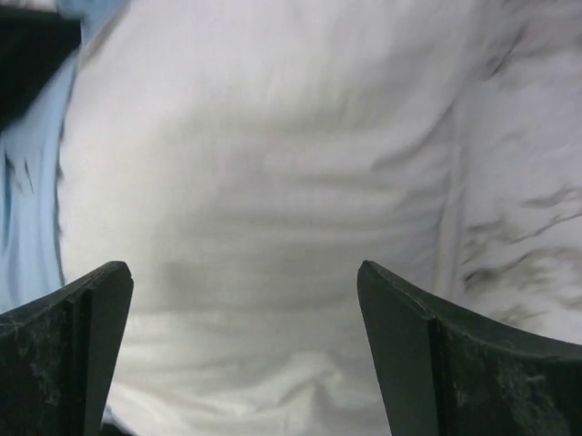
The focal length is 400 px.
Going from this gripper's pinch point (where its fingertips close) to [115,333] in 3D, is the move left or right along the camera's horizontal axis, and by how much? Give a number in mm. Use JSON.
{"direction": "left", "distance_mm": 41}

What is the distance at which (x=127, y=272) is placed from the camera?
13.9 centimetres

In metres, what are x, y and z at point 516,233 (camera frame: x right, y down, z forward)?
(0.166, 0.012, 0.306)

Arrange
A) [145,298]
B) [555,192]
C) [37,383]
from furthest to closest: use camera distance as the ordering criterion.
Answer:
1. [555,192]
2. [145,298]
3. [37,383]

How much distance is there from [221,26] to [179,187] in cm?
6.9

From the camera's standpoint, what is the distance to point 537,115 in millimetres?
292

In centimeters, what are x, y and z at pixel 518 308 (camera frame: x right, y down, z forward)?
(17.0, 6.8, 31.0)

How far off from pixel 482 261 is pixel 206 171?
0.796 feet

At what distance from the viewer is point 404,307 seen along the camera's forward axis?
0.104 metres

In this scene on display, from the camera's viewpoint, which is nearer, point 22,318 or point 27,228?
point 22,318

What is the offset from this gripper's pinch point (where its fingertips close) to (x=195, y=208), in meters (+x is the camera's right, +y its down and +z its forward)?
(-0.025, -0.024, 0.028)

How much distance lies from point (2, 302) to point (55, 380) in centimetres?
17.1

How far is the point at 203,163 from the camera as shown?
0.558 ft

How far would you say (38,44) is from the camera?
0.201 meters

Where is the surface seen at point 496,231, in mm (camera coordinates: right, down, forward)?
(155, 10, 312)

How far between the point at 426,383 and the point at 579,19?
29.7 centimetres

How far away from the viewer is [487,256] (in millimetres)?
317

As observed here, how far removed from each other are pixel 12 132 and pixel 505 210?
1.099 feet

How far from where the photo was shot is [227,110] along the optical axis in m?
0.168

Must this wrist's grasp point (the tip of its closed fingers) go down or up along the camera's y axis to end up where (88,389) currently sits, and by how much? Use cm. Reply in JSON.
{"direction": "down", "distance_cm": 2.9}

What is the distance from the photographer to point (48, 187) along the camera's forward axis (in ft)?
0.622

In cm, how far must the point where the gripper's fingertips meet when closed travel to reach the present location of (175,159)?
5.7

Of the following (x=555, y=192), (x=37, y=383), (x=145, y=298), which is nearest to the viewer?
(x=37, y=383)

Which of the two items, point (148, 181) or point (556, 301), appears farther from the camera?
point (556, 301)

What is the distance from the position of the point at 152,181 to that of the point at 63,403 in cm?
9.8

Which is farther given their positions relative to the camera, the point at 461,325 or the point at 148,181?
the point at 148,181

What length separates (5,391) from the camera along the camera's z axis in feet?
0.230
